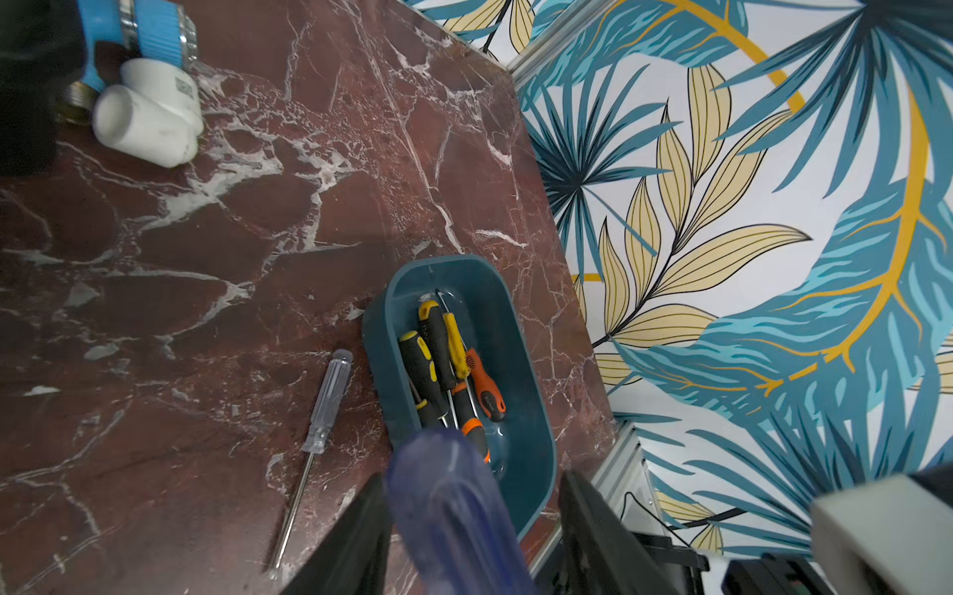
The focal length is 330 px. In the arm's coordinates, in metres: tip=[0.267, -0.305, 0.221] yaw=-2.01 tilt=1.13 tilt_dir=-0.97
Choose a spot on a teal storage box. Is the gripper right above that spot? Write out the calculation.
Teal storage box: at (536, 412)
Going straight down, the gripper lands at: (250, 469)
Gap right in the picture ≈ 0.250 m
Gap up in the picture ≈ 0.048 m
Picture right, in the arm's axes = (cos(yaw), sin(yaw)) = (cos(-2.01), sin(-2.01)) = (-0.425, -0.905)
Picture up, in the arm's axes = (-sin(yaw), cos(yaw)) = (0.905, -0.425)
Move = gap right * picture right + gap up * picture up = 0.250 * (-0.425, -0.905) + 0.048 * (0.905, -0.425) = (-0.063, -0.247) m
Goal = tip + move = (0.267, -0.305) + (-0.063, -0.247) = (0.204, -0.552) m
Distance to move = sqrt((-0.063)^2 + (-0.247)^2) = 0.255 m
Lined up (within 0.02 m)? 0.255 >= 0.02, so no
